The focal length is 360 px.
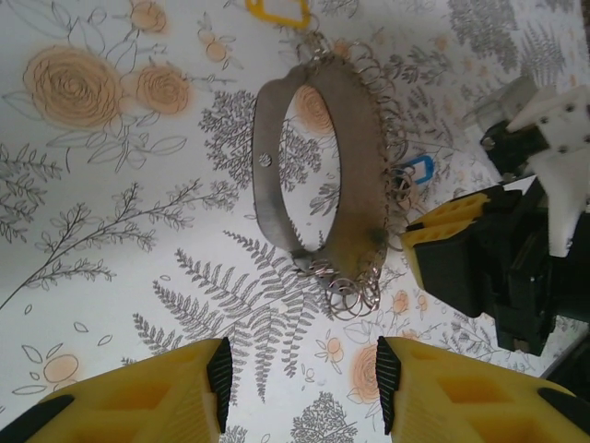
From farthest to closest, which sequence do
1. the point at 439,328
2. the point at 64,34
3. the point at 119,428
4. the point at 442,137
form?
the point at 442,137 > the point at 439,328 > the point at 64,34 > the point at 119,428

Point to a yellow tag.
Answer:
(277,9)

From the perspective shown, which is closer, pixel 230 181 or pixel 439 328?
pixel 230 181

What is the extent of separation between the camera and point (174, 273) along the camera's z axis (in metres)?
0.19

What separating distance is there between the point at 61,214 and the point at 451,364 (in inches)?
6.65

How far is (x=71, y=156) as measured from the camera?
0.547 ft

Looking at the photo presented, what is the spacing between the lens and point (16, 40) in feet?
0.52

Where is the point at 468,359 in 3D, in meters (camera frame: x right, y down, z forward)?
(0.036, 0.029, 0.075)

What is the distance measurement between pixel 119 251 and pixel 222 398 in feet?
0.38

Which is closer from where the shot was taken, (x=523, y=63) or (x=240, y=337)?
(x=240, y=337)

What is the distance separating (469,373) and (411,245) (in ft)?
0.55

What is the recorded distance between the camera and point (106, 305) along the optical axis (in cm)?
17.0

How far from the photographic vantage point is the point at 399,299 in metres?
0.28

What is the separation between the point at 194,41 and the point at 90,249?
0.13m

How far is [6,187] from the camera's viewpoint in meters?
0.15

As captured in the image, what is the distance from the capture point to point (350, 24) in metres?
0.28

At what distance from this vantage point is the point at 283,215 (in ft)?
0.75

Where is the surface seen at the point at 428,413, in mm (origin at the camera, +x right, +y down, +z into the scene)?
(22, 32, 60)
